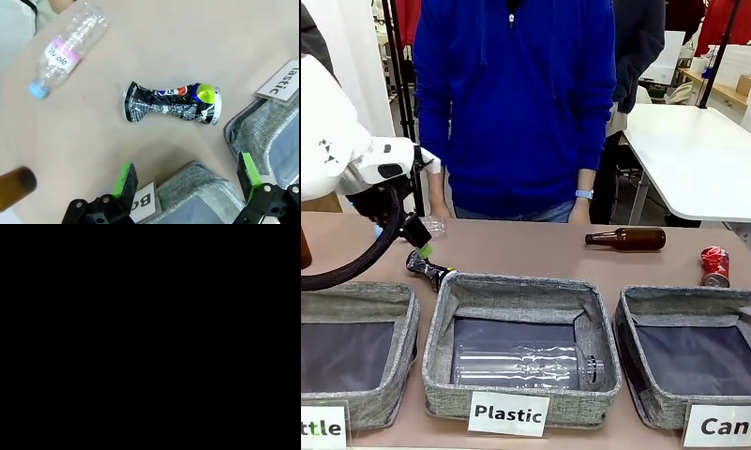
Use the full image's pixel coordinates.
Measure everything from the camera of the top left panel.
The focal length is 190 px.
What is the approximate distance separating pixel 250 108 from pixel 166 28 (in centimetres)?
19.0

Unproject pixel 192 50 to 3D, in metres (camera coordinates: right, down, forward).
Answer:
(0.070, -0.100, 0.282)

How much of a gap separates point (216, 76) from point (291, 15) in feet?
0.80

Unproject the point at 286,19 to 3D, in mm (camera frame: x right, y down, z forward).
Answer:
(281, -192, 272)

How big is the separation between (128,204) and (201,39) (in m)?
0.27

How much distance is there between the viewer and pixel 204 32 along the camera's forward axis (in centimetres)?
28.1

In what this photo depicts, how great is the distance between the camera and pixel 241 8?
27.7 centimetres

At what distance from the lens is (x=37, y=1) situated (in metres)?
1.18

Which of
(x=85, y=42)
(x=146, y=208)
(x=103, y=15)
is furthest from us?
(x=103, y=15)

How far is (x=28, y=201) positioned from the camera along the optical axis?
29.5cm

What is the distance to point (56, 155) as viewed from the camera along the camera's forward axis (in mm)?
291

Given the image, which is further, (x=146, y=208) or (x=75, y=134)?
(x=75, y=134)

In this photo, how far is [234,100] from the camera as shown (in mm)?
279

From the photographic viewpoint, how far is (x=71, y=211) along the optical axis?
0.09m

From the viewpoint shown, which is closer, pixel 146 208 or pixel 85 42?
pixel 146 208

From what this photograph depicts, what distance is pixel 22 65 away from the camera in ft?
0.96

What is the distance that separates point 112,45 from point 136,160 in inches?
7.47

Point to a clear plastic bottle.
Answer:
(67,56)
